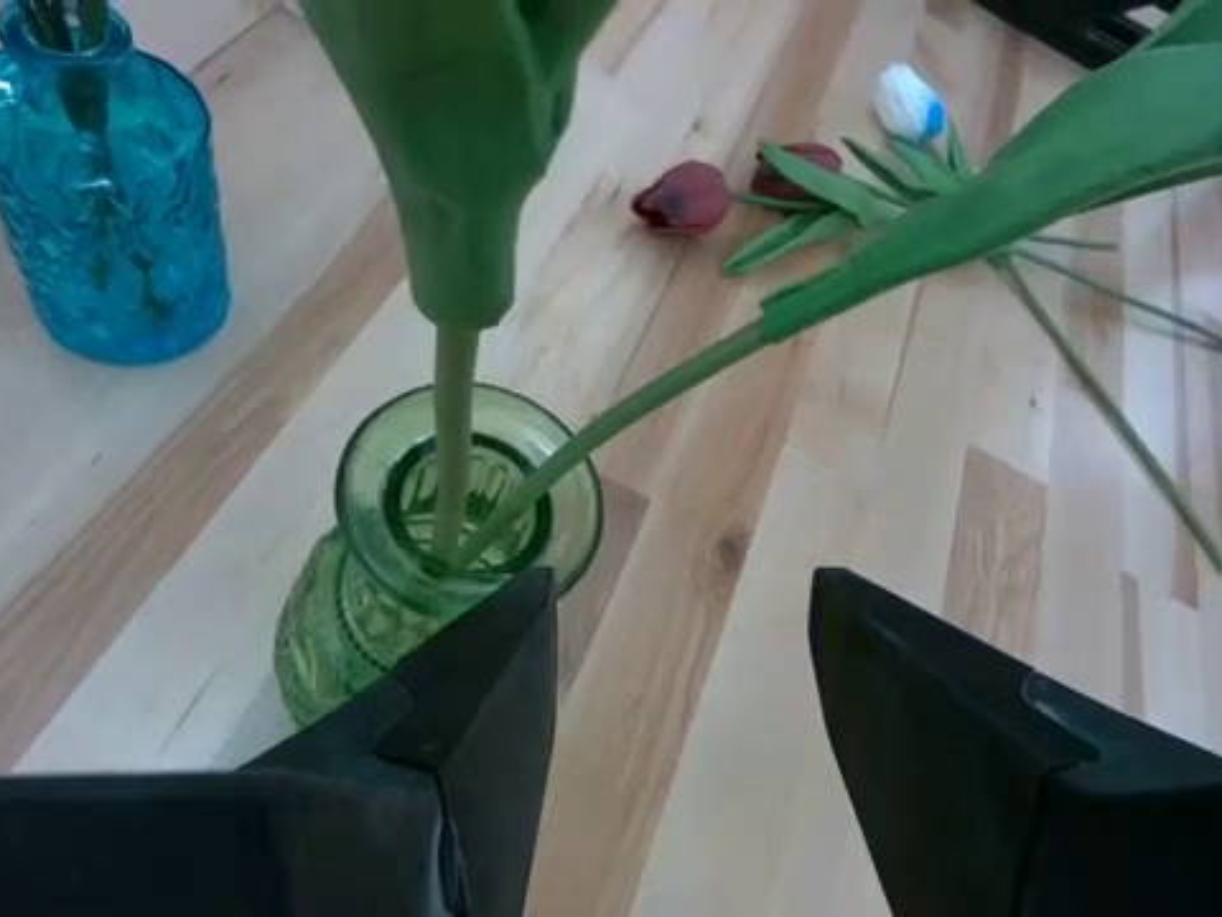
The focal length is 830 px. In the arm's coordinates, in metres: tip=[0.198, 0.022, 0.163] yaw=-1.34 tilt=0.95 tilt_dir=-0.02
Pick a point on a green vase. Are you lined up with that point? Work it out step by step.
Green vase: pixel (378, 594)
Spot straight below the gripper: (458, 814)
Error right in the picture ≈ -0.038 m
Error up in the picture ≈ 0.016 m
Picture right, in the arm's axes = (cos(yaw), sin(yaw)) = (cos(-1.34), sin(-1.34)) = (0.229, -0.973)
Picture up, in the arm's axes = (-sin(yaw), cos(yaw)) = (0.973, 0.229)
Move = error right · picture right + error up · picture up = -0.038 · (0.229, -0.973) + 0.016 · (0.973, 0.229) = (0.007, 0.041) m
New position = tip + move = (0.198, 0.022) + (0.007, 0.041) = (0.205, 0.063) m
Length of the move = √(0.007² + 0.041²) = 0.042 m
Lined up (within 0.02 m)? 0.042 ≥ 0.02, so no
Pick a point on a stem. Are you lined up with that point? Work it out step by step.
Stem: pixel (456, 340)
Spot straight below the gripper: (458, 814)
Error right in the picture ≈ -0.036 m
Error up in the picture ≈ 0.018 m
Picture right, in the arm's axes = (cos(yaw), sin(yaw)) = (cos(-1.34), sin(-1.34)) = (0.229, -0.973)
Picture up, in the arm's axes = (-sin(yaw), cos(yaw)) = (0.973, 0.229)
Move = error right · picture right + error up · picture up = -0.036 · (0.229, -0.973) + 0.018 · (0.973, 0.229) = (0.009, 0.039) m
New position = tip + move = (0.198, 0.022) + (0.009, 0.039) = (0.207, 0.061) m
Length of the move = √(0.009² + 0.039²) = 0.040 m
Lined up (within 0.02 m)? 0.040 ≥ 0.02, so no
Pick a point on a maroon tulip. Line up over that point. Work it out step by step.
Maroon tulip: pixel (683, 205)
Spot straight below the gripper: (458, 814)
Error right in the picture ≈ 0.073 m
Error up in the picture ≈ 0.259 m
Picture right, in the arm's axes = (cos(yaw), sin(yaw)) = (cos(-1.34), sin(-1.34)) = (0.229, -0.973)
Picture up, in the arm's axes = (-sin(yaw), cos(yaw)) = (0.973, 0.229)
Move = error right · picture right + error up · picture up = 0.073 · (0.229, -0.973) + 0.259 · (0.973, 0.229) = (0.269, -0.012) m
New position = tip + move = (0.198, 0.022) + (0.269, -0.012) = (0.467, 0.010) m
Length of the move = √(0.269² + (-0.012)²) = 0.269 m
Lined up before moving (within 0.02 m)? 0.269 ≥ 0.02, so no
